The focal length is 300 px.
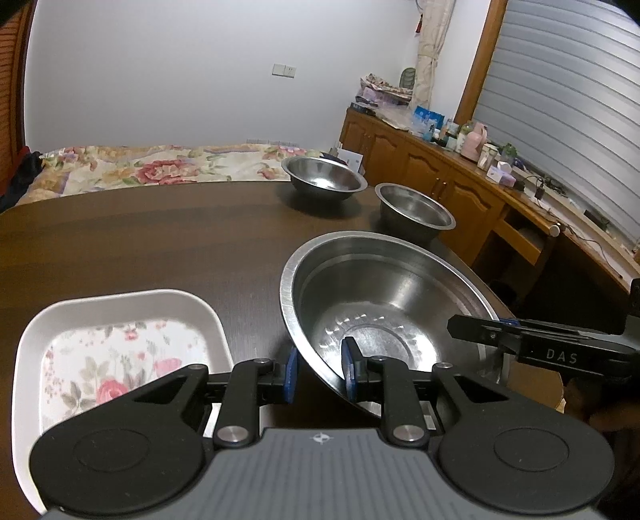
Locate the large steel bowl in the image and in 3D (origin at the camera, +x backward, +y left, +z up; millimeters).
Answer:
(383, 315), at (-247, -51, -33)

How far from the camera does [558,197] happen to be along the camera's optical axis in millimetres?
1166

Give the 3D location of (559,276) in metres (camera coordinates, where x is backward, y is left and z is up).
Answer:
(-0.590, -0.612, 0.001)

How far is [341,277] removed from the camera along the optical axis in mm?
239

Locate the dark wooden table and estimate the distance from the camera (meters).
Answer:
(140, 248), 0.265 meters

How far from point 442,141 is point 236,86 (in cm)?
142.7

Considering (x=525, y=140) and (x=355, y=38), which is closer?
(x=525, y=140)

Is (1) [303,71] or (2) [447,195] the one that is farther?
(1) [303,71]

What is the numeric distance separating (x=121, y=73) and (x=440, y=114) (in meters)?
2.185

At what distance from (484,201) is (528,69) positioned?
1.062 meters

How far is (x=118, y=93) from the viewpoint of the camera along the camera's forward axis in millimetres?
1332

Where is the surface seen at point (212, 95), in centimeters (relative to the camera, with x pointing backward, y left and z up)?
(-167.3, 76.3, 125.1)

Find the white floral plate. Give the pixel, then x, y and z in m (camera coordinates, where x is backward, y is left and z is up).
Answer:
(119, 343), at (-0.166, 0.139, -0.046)

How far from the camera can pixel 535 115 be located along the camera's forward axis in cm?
122.9

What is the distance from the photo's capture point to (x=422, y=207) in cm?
46.2

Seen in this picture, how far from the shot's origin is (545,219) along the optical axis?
41.11 inches

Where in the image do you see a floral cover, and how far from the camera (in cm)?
[159,168], 100.9 cm

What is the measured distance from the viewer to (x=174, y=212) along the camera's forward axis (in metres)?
0.327

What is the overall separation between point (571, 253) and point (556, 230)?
70 mm

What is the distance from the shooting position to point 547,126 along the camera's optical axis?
1.183 meters

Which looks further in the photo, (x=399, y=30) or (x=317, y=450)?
(x=399, y=30)
